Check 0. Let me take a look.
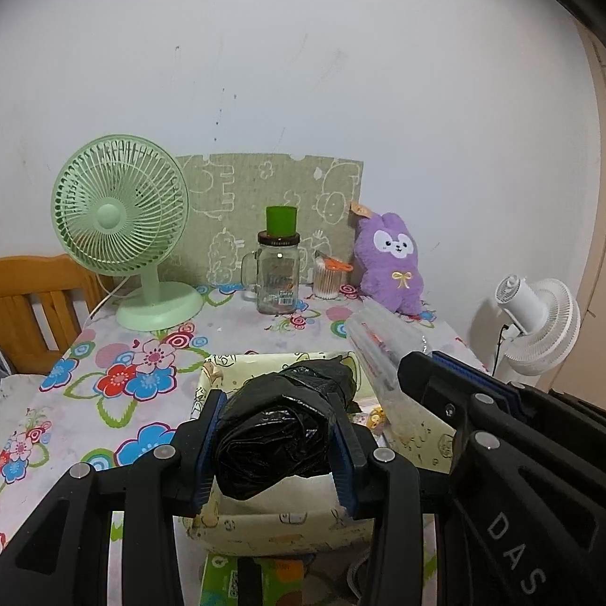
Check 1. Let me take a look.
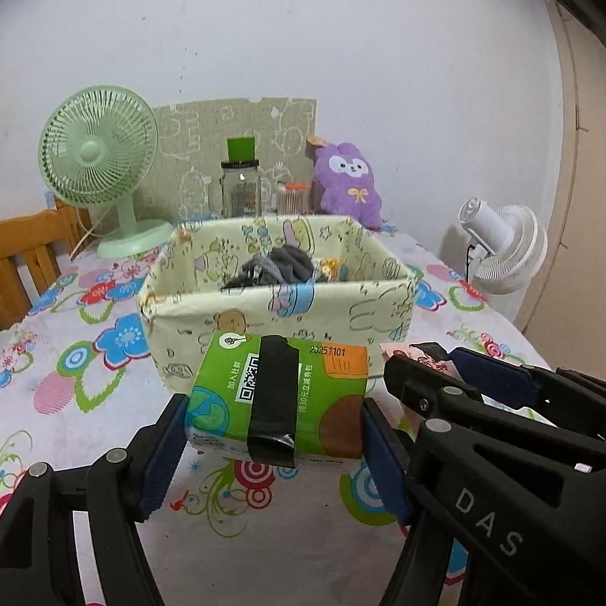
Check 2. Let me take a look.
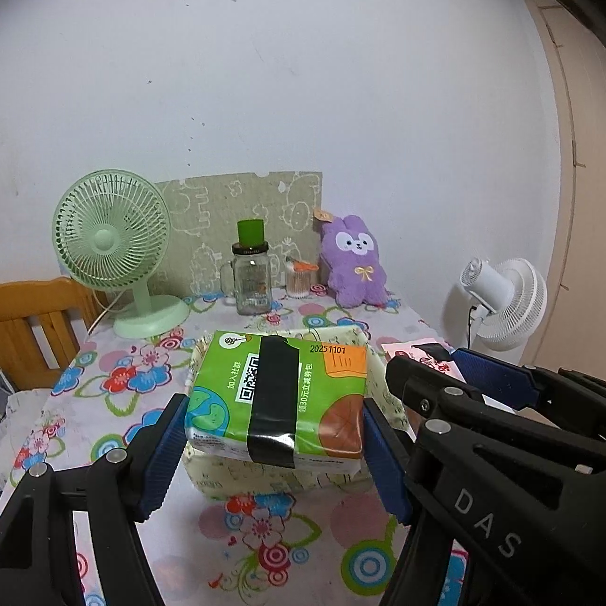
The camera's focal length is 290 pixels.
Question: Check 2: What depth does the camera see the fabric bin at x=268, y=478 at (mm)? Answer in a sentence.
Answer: The estimated depth of the fabric bin at x=268, y=478 from the camera is 222 mm.

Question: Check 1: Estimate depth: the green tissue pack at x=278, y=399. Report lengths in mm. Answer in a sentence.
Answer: The camera sees the green tissue pack at x=278, y=399 at a depth of 111 mm.

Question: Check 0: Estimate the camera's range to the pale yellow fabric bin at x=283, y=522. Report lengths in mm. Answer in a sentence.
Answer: The distance between the lens and the pale yellow fabric bin at x=283, y=522 is 130 mm.

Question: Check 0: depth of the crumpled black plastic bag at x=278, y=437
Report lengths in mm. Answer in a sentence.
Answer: From the lens, the crumpled black plastic bag at x=278, y=437 is about 78 mm away.

